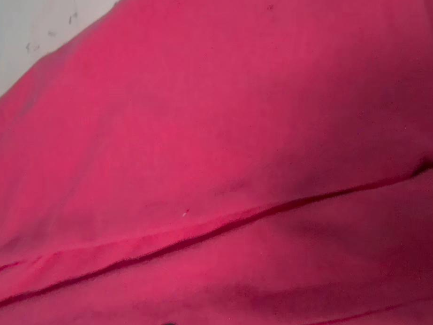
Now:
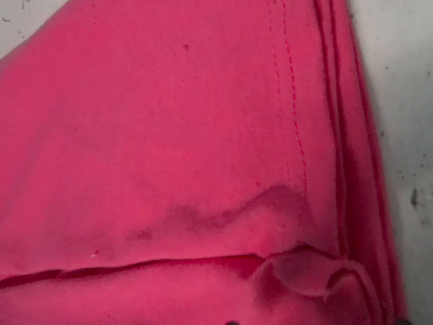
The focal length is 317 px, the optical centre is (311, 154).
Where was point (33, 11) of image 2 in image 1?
[80, 25]
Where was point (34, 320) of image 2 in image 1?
[82, 313]
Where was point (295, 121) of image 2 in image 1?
moved
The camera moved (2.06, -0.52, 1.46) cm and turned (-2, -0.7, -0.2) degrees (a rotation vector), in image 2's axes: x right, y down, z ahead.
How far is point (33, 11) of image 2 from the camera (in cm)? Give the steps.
Same point in image 1: (80, 25)
Lens distortion: small, but non-square pixels can throw off triangulation
Depth ≈ 19.4 cm
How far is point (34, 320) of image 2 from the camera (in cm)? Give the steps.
Same point in image 1: (82, 313)
Lens distortion: small, but non-square pixels can throw off triangulation
Depth ≈ 16.9 cm
